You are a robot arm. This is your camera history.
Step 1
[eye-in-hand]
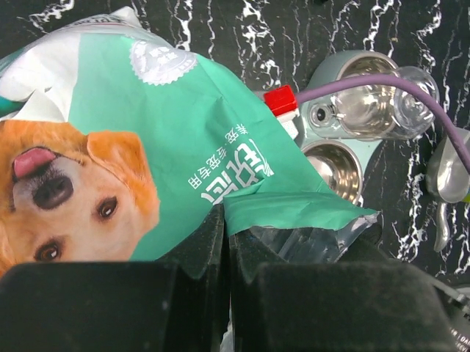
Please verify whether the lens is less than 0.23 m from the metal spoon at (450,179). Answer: No
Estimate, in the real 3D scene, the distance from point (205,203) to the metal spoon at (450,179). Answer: 0.574 m
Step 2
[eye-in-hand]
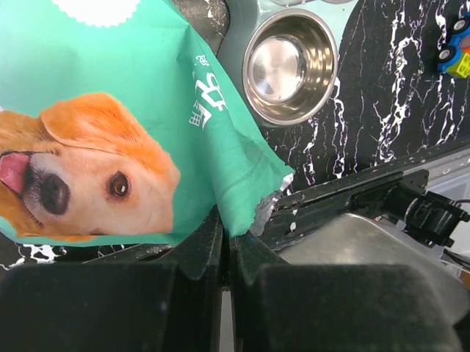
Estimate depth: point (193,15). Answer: 0.335 m
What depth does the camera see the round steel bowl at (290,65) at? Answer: 0.386 m
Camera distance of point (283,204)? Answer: 0.496 m
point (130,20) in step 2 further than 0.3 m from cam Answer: No
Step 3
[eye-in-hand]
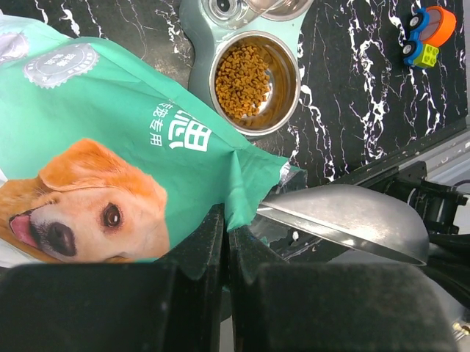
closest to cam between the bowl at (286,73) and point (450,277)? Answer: Point (450,277)
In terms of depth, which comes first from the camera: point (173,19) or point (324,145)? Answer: Point (173,19)
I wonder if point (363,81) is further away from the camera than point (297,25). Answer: Yes
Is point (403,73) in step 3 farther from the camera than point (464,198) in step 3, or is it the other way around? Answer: Point (403,73) in step 3
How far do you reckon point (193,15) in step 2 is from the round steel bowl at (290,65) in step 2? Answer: 0.140 m
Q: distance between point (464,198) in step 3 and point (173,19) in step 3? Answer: 0.497 m
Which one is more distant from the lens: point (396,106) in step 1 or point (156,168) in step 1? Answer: Point (396,106) in step 1
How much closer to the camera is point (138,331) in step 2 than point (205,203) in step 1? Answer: 0.117 m
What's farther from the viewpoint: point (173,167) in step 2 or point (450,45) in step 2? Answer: Point (450,45) in step 2
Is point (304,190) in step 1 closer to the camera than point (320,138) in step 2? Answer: Yes
